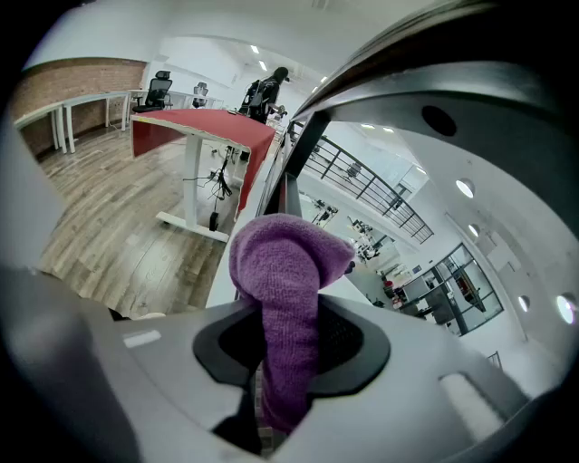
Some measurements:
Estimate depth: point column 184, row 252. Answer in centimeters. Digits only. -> 78.1
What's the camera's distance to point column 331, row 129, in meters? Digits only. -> 6.089
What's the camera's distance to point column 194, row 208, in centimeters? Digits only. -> 74.0
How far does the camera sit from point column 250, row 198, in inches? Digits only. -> 54.3
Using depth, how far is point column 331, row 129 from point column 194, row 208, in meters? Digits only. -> 8.074
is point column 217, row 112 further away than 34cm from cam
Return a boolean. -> true
